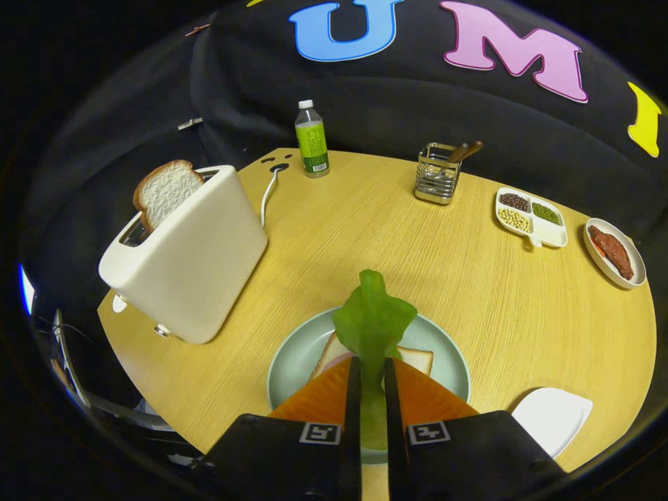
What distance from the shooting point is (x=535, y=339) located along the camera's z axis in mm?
202

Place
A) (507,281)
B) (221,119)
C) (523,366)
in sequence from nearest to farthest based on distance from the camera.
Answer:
(523,366), (507,281), (221,119)

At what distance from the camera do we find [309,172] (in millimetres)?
550

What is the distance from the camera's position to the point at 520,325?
224mm

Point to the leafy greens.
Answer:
[372, 325]

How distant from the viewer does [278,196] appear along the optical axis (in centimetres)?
52.3

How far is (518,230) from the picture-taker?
32.4 cm

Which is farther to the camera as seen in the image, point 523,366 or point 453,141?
point 453,141

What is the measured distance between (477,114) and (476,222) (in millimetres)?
336

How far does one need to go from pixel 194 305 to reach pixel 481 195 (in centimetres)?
55.4

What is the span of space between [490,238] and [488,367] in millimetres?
248

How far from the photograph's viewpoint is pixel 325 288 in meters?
0.32

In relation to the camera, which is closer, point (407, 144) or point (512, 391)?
point (512, 391)

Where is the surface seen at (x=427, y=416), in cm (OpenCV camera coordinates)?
(3.5, 7.7, 6.9)

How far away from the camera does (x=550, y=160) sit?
37.6 centimetres

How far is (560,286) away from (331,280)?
1.181ft

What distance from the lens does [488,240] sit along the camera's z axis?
1.109ft

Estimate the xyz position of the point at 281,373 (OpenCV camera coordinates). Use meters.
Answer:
(-0.060, 0.142, 0.213)
